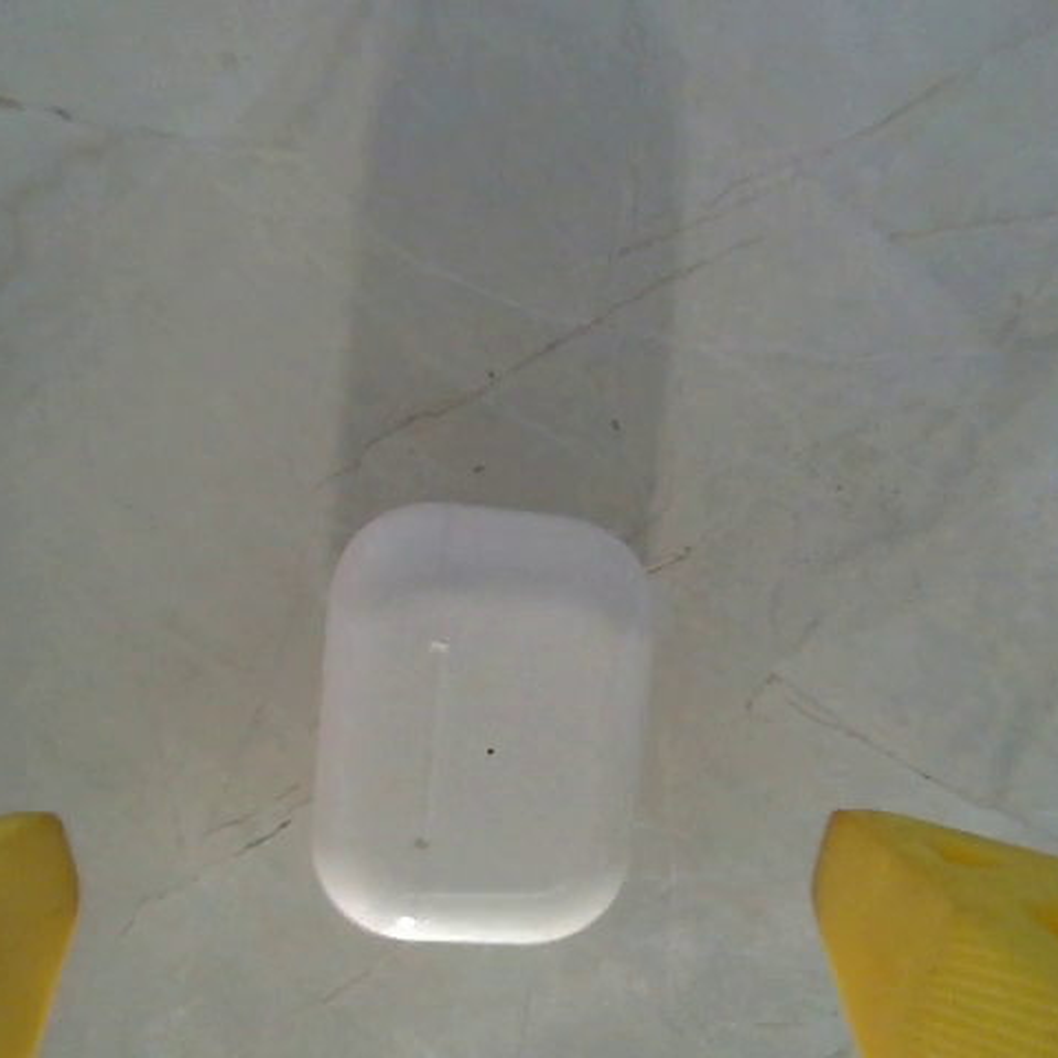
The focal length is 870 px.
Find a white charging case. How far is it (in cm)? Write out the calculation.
Pixel: (486, 666)
Edge pixels: (466, 939), (498, 510)
Size in pixels = sqrt((498 - 466)^2 + (939 - 510)^2) = 430 px
Real size ≈ 5.7 cm
Depth = focal length * real size / size in pixels = 870 * 5.7 / 430 = 11.5 cm
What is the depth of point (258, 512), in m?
0.13
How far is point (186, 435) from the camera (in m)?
0.13
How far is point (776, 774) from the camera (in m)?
0.13
